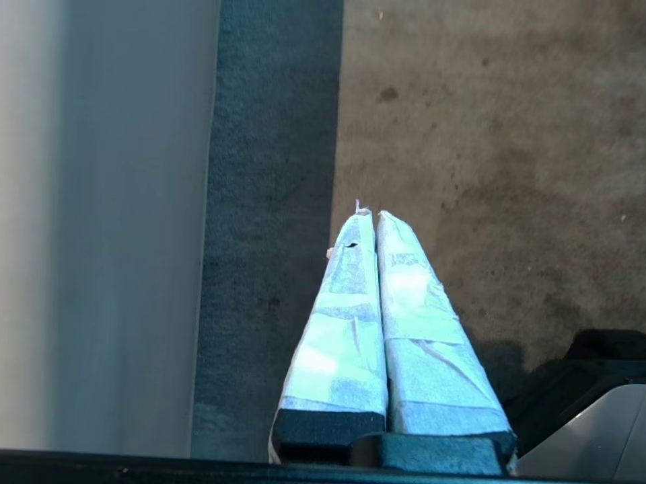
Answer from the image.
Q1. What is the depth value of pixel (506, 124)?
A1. 59.3cm

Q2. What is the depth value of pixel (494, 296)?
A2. 59.5cm

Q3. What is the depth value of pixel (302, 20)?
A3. 60.7cm

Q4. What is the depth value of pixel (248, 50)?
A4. 61.1cm

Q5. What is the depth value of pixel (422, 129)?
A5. 60.0cm

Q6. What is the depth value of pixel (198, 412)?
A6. 61.4cm

